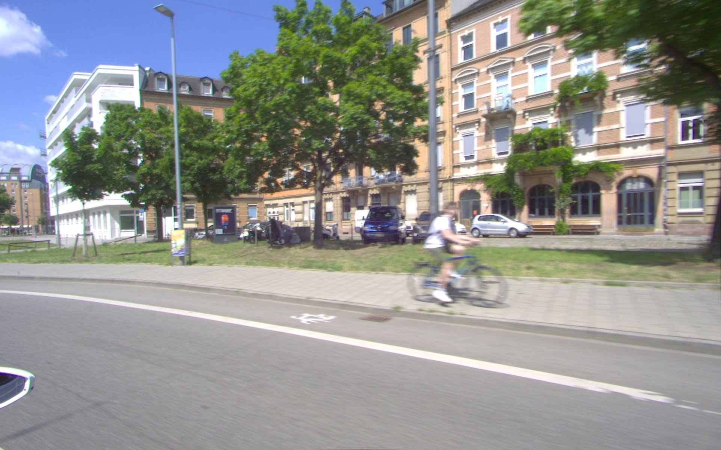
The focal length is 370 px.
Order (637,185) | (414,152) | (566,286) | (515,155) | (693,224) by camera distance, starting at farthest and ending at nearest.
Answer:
1. (515,155)
2. (637,185)
3. (693,224)
4. (414,152)
5. (566,286)

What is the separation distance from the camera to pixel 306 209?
41798mm

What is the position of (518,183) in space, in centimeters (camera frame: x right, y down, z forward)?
(1078, -318, 2522)

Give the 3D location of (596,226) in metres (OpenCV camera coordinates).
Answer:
(14.63, -0.33, 22.85)

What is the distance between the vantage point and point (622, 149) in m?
21.7

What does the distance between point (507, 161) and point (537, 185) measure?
260 centimetres

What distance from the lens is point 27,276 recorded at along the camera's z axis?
12.7m

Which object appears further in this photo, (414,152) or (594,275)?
(414,152)

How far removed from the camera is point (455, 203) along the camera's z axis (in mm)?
29136

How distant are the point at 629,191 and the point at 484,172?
890 centimetres

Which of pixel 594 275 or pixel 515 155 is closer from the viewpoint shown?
pixel 594 275

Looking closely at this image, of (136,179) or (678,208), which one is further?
(136,179)

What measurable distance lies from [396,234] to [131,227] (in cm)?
4251

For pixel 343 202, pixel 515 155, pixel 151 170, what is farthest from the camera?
pixel 343 202

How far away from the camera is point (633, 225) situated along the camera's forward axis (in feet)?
71.4

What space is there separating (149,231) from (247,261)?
34.9 meters

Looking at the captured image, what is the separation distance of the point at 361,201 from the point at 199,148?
654 inches

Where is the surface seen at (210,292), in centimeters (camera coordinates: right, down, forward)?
(-368, 142, 902)

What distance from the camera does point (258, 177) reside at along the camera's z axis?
60.2 feet

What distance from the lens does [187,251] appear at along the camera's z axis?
13.3m

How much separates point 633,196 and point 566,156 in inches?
170

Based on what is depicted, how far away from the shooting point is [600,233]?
22.6 metres

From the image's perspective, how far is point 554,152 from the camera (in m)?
23.1
